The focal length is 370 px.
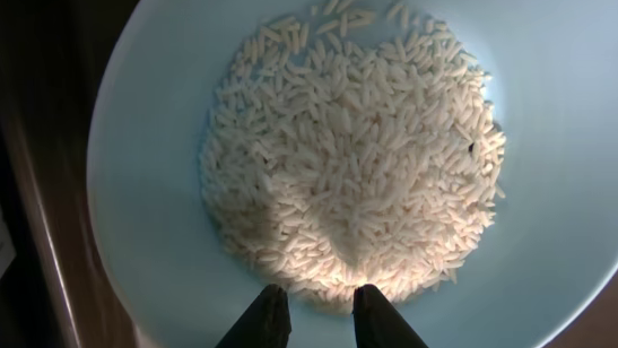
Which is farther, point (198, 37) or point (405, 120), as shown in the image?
point (405, 120)

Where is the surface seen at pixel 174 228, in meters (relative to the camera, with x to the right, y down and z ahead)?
(-0.031, 0.013, 0.087)

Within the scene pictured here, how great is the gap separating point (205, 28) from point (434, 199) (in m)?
0.075

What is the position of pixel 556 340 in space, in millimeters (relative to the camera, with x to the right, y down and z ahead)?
(115, 78, 167)

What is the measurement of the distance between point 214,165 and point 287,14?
0.137ft

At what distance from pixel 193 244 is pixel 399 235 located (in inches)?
2.22

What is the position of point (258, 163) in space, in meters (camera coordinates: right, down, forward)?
(-0.013, -0.003, 0.098)

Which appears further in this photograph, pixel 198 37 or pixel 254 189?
pixel 254 189

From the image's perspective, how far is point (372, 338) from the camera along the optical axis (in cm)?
7.1

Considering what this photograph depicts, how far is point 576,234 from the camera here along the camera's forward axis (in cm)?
9.0

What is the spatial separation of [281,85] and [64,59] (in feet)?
0.179

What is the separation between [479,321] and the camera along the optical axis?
99 millimetres

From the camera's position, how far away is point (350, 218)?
10.4cm

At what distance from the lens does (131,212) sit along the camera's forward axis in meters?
0.075

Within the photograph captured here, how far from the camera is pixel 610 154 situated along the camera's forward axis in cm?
8.5

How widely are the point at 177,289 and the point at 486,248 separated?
89 mm

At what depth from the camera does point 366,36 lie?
9.5cm

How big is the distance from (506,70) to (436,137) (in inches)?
1.03

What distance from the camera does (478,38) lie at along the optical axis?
3.81 inches

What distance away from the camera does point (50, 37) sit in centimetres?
9.0
